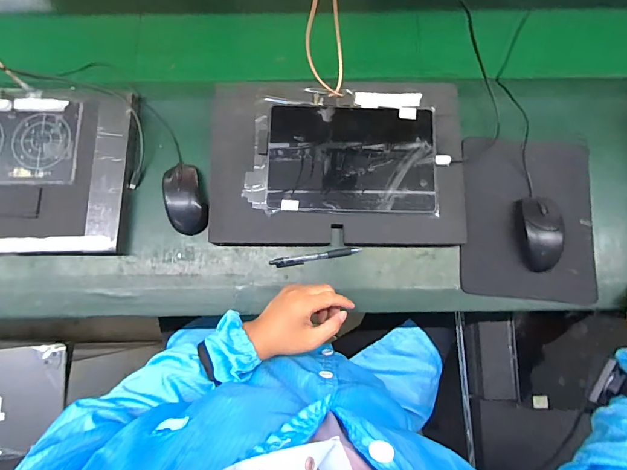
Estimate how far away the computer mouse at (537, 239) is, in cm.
54.2
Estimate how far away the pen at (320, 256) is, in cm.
54.7
